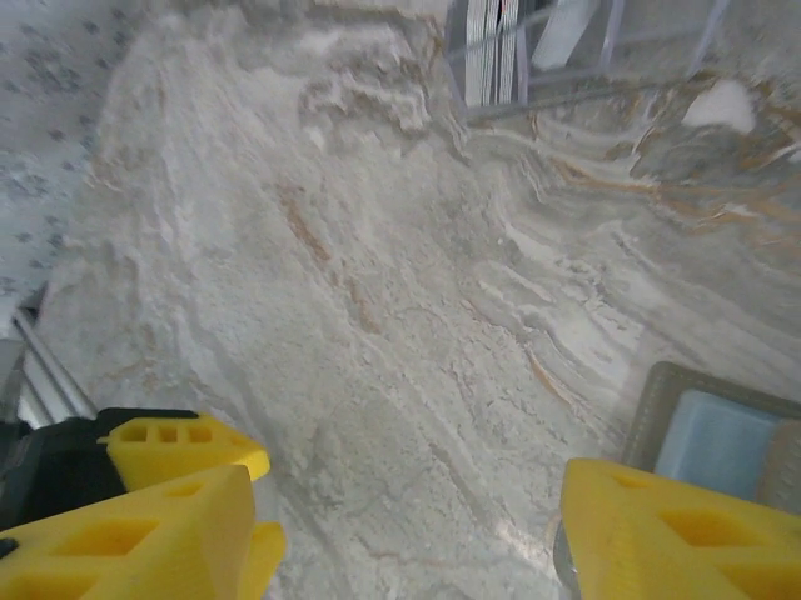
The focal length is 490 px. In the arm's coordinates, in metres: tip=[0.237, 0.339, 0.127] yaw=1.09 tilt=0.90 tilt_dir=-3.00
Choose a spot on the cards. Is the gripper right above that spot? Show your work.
Cards: pixel (491, 51)
Where the gripper would land: (581, 451)
Error right in the picture: about -0.002 m
Error up in the picture: about 0.141 m
Picture right, in the arm's axes = (cos(yaw), sin(yaw)) = (cos(1.09), sin(1.09)) = (0.462, 0.887)
Picture up, in the arm's axes = (-sin(yaw), cos(yaw)) = (-0.887, 0.462)
Move = error right * picture right + error up * picture up = -0.002 * (0.462, 0.887) + 0.141 * (-0.887, 0.462) = (-0.126, 0.063) m
Goal = tip + move = (0.237, 0.339) + (-0.126, 0.063) = (0.111, 0.402) m
Length of the move = sqrt((-0.126)^2 + 0.063^2) = 0.141 m
Lined up (within 0.02 m)? 0.141 >= 0.02, so no
